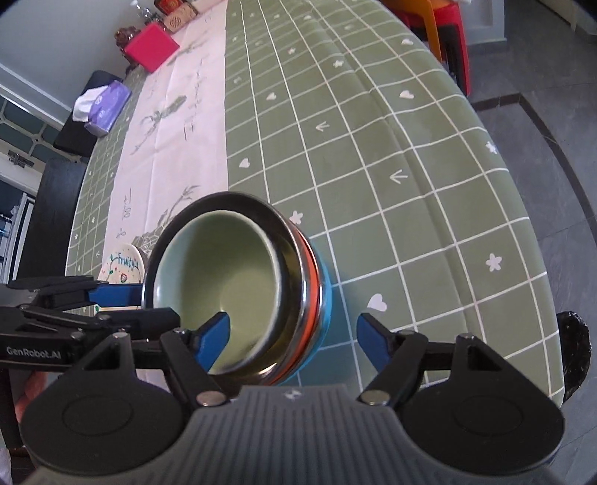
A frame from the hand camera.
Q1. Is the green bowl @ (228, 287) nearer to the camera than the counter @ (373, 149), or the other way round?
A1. the green bowl

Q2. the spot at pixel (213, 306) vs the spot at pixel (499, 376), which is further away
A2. the spot at pixel (213, 306)

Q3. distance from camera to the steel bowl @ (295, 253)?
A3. 5.3 in

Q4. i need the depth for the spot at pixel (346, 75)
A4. 11.4 in

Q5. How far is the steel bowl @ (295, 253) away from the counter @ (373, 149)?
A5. 6.5 in

